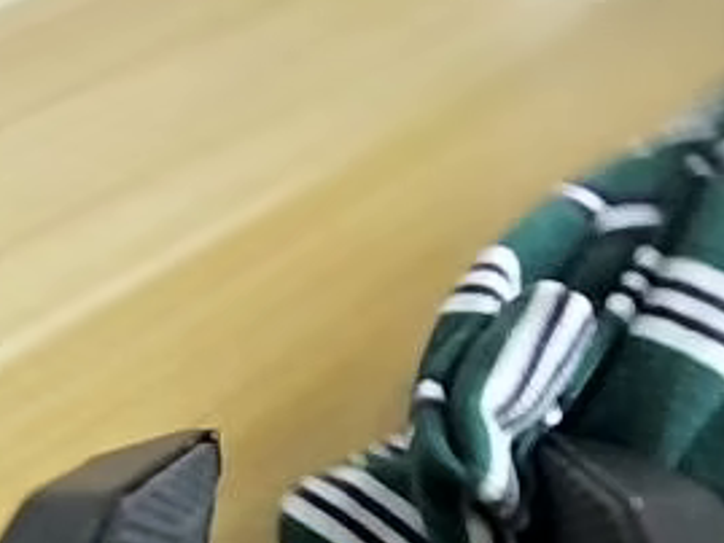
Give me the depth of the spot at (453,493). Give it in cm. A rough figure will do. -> 8 centimetres
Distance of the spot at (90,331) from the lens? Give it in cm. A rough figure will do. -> 15 centimetres
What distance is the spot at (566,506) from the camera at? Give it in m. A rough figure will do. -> 0.08 metres
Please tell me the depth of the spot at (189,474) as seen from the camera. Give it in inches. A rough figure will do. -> 3 inches
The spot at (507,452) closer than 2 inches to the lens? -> no
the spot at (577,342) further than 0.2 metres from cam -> no
